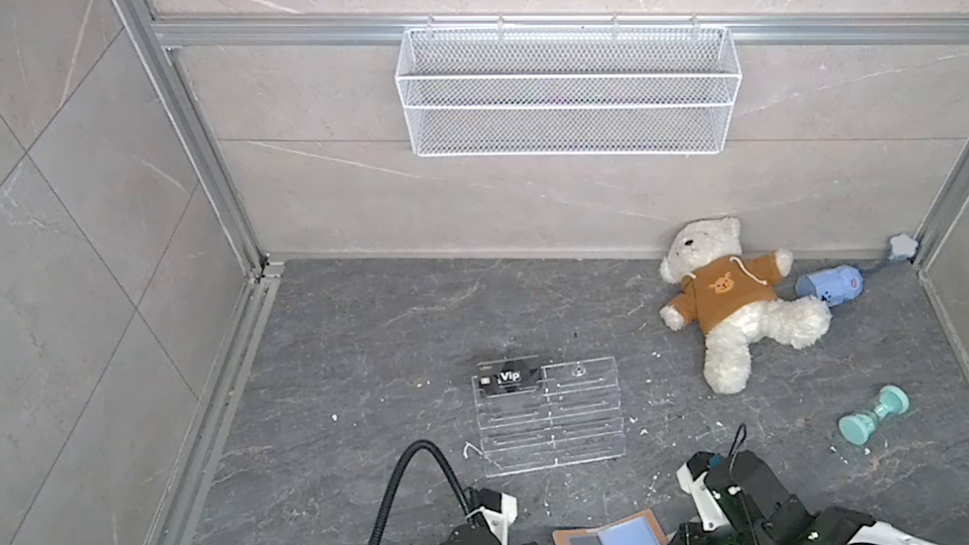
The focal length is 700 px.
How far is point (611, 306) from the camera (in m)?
1.163
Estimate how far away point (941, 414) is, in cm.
103.5
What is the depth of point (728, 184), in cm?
116.4
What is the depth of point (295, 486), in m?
0.956
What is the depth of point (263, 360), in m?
1.096
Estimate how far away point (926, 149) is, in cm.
111.1
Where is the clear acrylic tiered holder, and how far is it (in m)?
(549, 413), 0.969 m
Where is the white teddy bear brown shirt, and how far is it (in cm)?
(732, 297), 106.4 cm
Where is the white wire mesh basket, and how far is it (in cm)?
(500, 81), 92.3 cm
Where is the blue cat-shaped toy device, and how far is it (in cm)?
(838, 287), 113.1 cm
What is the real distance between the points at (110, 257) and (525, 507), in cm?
61.1
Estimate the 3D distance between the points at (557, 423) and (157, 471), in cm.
57.2
